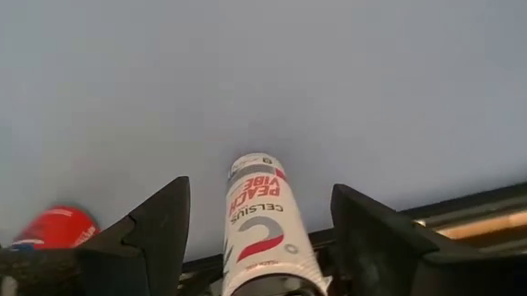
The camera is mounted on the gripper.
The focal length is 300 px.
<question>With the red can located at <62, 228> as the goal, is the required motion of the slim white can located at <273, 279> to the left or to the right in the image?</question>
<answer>left</answer>
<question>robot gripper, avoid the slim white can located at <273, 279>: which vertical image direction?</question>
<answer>up</answer>
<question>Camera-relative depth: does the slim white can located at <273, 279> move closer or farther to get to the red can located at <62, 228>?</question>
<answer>farther</answer>
